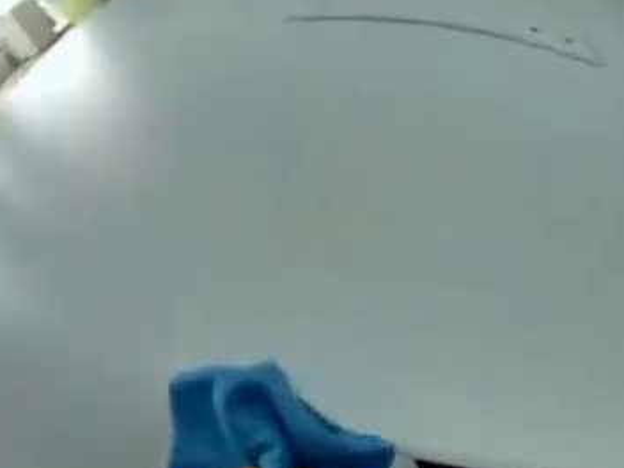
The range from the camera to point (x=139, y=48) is 0.36 meters.
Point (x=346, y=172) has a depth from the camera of 0.20 meters.
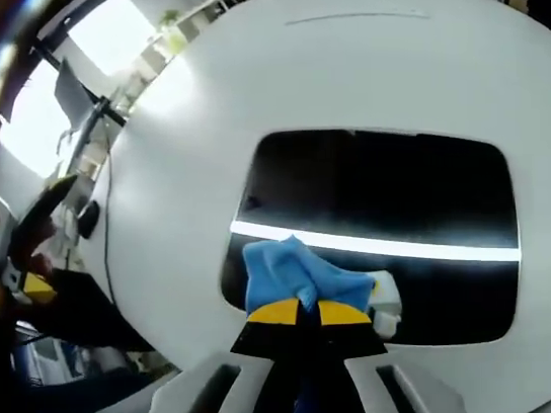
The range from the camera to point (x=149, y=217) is 0.25 meters.
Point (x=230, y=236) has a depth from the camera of 0.18 meters.
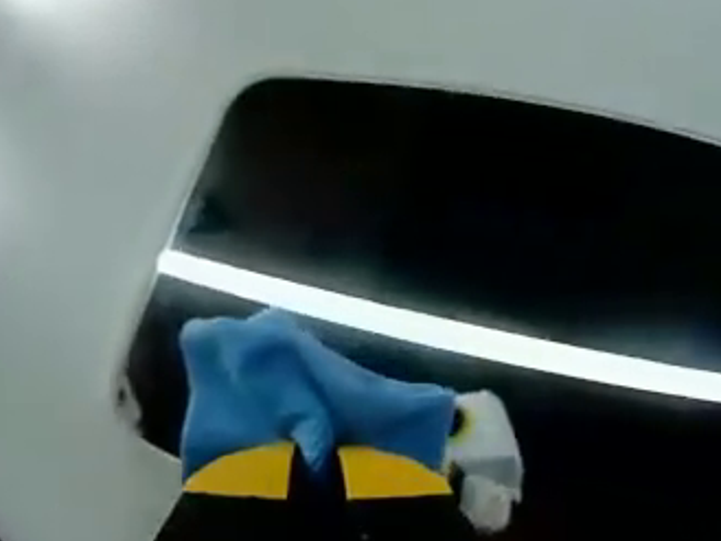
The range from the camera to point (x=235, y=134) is 0.18 meters.
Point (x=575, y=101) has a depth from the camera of 0.16 meters.
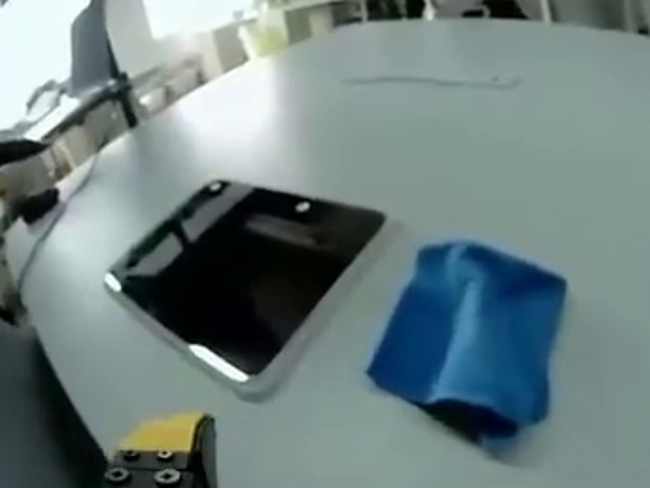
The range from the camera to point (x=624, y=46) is 0.58 meters.
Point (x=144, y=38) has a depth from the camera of 4.11 meters.
